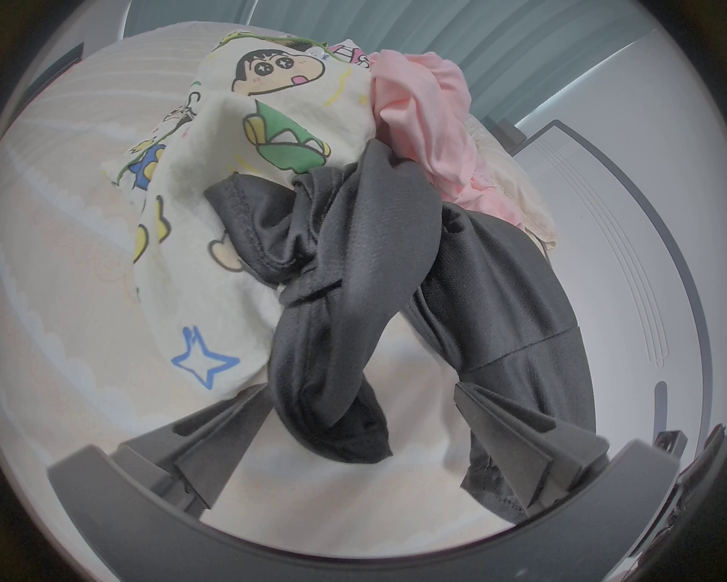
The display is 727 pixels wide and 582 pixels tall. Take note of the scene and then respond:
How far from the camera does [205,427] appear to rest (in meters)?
0.046

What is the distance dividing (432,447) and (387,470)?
3.9cm

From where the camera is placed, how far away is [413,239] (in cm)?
9.0

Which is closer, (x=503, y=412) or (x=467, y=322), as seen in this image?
(x=503, y=412)

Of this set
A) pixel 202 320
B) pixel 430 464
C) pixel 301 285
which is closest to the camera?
pixel 202 320

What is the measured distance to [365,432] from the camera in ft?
0.276

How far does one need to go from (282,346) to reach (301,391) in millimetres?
20

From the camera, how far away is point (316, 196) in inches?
3.09

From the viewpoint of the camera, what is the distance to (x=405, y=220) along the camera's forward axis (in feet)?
0.281

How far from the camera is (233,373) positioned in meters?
0.066

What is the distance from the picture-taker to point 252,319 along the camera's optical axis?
0.070 metres

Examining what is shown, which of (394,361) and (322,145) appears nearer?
(322,145)

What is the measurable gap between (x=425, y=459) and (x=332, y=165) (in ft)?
0.628

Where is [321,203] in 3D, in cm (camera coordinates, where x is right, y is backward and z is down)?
(-1.8, -8.0, -3.8)

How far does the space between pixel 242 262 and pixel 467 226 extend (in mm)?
140

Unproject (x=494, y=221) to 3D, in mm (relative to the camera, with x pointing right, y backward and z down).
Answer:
(110, -140, -58)

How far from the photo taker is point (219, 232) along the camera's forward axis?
6.2 cm

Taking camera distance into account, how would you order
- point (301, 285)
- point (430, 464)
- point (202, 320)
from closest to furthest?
point (202, 320)
point (301, 285)
point (430, 464)

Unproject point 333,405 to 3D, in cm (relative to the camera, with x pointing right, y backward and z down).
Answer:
(-1.2, -7.2, 4.6)

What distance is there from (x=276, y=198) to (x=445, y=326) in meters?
0.128

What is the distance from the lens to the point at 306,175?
0.277 ft

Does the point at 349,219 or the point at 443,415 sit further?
the point at 443,415
